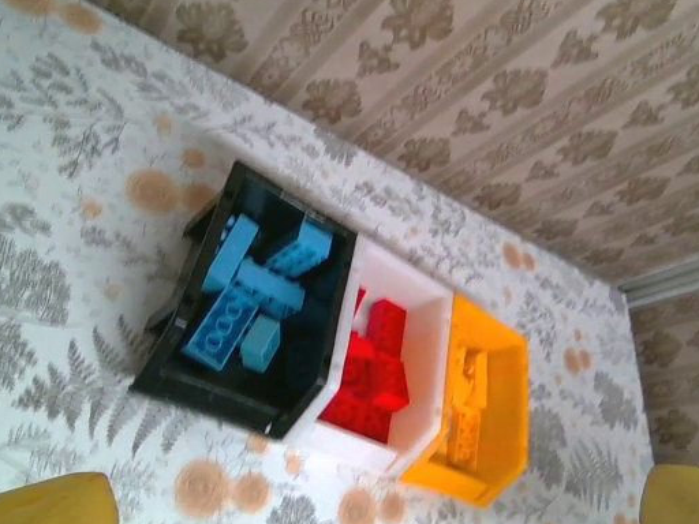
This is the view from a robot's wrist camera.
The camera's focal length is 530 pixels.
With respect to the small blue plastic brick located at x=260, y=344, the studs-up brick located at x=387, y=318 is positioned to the right in the frame.
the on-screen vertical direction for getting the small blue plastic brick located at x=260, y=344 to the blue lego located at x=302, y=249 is up
